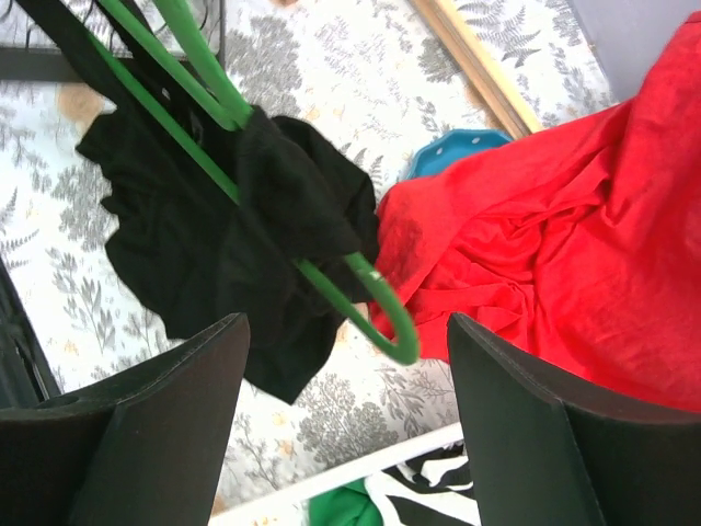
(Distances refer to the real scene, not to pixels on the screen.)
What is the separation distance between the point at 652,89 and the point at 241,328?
1.419 feet

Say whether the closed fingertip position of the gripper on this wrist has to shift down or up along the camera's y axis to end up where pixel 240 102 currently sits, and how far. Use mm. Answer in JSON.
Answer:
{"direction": "up", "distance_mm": 81}

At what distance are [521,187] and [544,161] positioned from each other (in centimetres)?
4.0

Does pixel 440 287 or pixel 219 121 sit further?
pixel 440 287

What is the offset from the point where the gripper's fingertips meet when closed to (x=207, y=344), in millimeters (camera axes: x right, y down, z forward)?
(-36, 1, -39)

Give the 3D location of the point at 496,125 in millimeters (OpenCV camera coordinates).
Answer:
(171, -167, 502)

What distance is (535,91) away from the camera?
20.53 inches

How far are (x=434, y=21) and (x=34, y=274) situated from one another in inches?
19.17

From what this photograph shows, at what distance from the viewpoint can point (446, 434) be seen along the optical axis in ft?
1.10

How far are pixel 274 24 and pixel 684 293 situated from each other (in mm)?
478

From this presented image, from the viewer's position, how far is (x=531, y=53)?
0.53m

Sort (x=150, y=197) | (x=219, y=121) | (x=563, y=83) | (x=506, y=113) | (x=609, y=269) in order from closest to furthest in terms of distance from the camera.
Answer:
(x=219, y=121), (x=150, y=197), (x=609, y=269), (x=506, y=113), (x=563, y=83)

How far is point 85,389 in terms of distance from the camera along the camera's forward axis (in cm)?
8.3

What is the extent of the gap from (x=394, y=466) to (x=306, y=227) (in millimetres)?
250

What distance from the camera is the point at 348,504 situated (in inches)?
14.91

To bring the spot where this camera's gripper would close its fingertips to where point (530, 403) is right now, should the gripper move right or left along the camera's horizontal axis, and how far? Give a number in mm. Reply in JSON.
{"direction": "right", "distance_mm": 35}

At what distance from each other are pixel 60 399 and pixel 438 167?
439 millimetres

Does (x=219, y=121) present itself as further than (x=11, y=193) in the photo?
No

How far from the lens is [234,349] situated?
0.13 metres

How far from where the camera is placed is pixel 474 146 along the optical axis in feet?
1.56

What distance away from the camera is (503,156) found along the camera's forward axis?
45.3 centimetres

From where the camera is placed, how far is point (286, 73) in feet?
1.50

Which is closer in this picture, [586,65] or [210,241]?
[210,241]

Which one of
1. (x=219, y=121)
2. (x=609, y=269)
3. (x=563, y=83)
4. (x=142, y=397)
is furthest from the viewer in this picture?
(x=563, y=83)

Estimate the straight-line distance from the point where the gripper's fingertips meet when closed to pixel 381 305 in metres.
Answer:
0.04

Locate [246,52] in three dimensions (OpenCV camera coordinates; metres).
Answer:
(-0.110, -0.228, 0.452)

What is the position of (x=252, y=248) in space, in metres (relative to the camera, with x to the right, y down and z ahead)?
(-0.043, -0.009, 0.188)
